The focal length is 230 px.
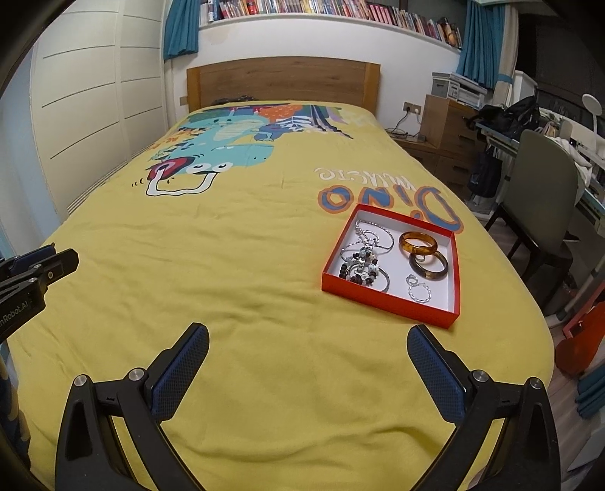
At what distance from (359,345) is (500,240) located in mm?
1762

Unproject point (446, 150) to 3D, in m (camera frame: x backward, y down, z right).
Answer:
(-1.430, -0.831, 1.065)

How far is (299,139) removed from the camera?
89.7cm

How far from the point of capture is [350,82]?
1.418 meters

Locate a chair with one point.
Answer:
(544, 203)

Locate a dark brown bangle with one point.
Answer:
(429, 265)

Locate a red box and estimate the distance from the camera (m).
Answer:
[390,298], 0.291 m

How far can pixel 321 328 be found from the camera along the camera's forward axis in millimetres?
287

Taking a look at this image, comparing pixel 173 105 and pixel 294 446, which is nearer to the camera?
pixel 294 446

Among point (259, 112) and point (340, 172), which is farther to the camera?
point (259, 112)

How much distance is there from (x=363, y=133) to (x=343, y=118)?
0.728 ft

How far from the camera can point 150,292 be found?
31.3 cm

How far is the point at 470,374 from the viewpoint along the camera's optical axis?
61mm

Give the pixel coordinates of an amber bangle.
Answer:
(418, 243)

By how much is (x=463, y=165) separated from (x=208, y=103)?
214.0cm

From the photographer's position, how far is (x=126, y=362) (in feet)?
0.730

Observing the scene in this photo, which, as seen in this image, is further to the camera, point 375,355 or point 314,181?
point 314,181

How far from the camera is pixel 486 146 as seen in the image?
1.329m

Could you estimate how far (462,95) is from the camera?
1182 mm

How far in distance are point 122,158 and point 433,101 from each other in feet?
7.773

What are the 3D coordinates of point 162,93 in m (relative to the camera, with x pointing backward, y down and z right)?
(-1.350, -1.444, -1.275)
